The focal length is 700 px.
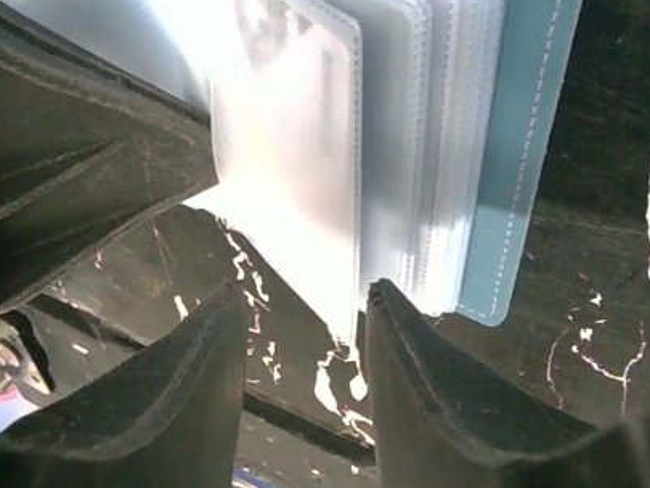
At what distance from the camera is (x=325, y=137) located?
15.8 cm

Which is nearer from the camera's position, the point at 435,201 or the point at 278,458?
the point at 435,201

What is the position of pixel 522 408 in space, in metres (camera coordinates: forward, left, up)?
(0.082, -0.023, -0.019)

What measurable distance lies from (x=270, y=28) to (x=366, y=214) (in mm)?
50

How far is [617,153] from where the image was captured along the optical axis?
5.65 inches

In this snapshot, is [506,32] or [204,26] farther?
[204,26]

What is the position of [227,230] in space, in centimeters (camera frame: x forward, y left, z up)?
(23.2, 3.3, 0.5)

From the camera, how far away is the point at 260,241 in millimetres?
199

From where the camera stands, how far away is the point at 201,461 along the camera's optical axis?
0.266 feet

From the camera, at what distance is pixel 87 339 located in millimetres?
367

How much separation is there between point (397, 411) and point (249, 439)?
0.277 meters

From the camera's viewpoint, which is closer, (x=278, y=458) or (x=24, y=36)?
(x=24, y=36)

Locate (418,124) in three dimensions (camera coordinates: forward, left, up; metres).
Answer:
(0.146, -0.020, 0.025)

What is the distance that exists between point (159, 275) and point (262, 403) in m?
0.076

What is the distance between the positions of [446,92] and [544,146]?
0.086 ft

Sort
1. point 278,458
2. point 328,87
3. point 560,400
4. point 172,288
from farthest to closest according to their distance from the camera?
point 278,458, point 172,288, point 560,400, point 328,87

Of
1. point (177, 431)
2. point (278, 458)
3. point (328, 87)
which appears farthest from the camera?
point (278, 458)

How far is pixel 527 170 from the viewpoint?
154 mm

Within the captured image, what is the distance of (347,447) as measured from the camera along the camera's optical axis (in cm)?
30.0

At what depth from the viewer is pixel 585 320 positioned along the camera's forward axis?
17.9cm

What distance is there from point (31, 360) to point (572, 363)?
33.5 centimetres

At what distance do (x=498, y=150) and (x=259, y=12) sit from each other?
2.37 inches

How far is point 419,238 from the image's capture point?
0.168 metres
